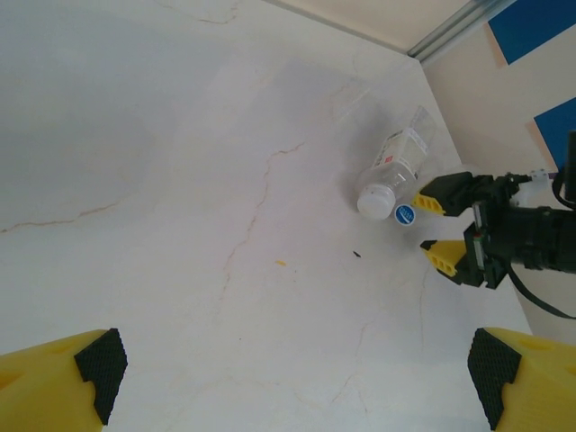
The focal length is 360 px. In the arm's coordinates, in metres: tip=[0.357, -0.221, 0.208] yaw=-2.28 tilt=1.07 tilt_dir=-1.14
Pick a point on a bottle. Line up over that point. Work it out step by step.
Bottle: at (392, 175)
Where the gripper would land: (118, 378)
Offset right in the image ≈ 0.236 m
Offset up in the image ≈ 0.213 m
Image right, in the arm's axes = (cos(yaw), sin(yaw)) = (cos(-2.28), sin(-2.28)) = (-0.651, -0.759)
Image up, in the arm's axes = (-sin(yaw), cos(yaw)) = (0.759, -0.651)
Move = offset right · image right + offset up · image up = 0.236 · (-0.651, -0.759) + 0.213 · (0.759, -0.651) = (0.008, -0.318) m
New position = tip + move = (0.357, -0.221) + (0.008, -0.318) = (0.365, -0.539) m
Distance to move = √(0.008² + (-0.318)²) = 0.318 m
Lined up before the move (within 0.02 m)? 0.318 ≥ 0.02, so no
